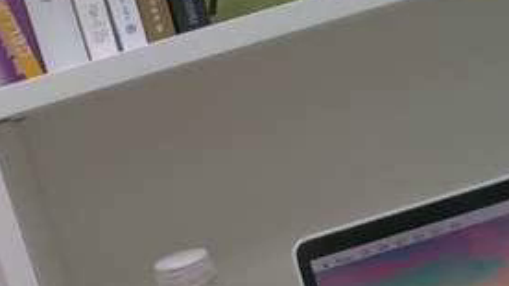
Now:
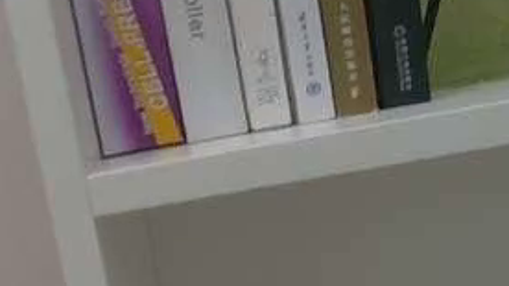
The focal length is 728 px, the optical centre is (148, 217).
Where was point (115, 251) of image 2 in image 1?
[5, 159]
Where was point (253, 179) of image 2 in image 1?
[91, 84]
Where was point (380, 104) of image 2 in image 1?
[178, 32]
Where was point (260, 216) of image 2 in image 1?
[124, 157]
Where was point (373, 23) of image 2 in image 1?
out of view
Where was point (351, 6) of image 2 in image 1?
out of view
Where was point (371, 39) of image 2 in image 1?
out of view
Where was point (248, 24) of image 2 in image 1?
out of view
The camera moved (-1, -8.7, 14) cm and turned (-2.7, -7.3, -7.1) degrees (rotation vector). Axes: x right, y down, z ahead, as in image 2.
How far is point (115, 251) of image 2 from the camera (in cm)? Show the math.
In image 1: (5, 159)
Lens distortion: small
Corrected for the turn = (5, 159) rotated by (2.7, 7.3, 7.1) degrees = (109, 114)
Parallax in y = 114 - 251 = -137 px
Pixels from centre = 114 - 217 = -103 px
Depth = (focal length * move down - pixels from centre * move ahead) / parallax = (728 * (-8.7) - (-103) * 14) / (-137) = (-6333.6 - (-1442)) / (-137) = -4891.6 / (-137) = 35.7 cm
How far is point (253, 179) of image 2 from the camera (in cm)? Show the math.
In image 1: (91, 84)
Lens distortion: small
Corrected for the turn = (91, 84) rotated by (2.7, 7.3, 7.1) degrees = (203, 48)
Parallax in y = 48 - 179 = -131 px
Pixels from centre = 48 - 217 = -169 px
Depth = (focal length * move down - pixels from centre * move ahead) / parallax = (728 * (-8.7) - (-169) * 14) / (-131) = (-6333.6 - (-2366)) / (-131) = -3967.6 / (-131) = 30.3 cm
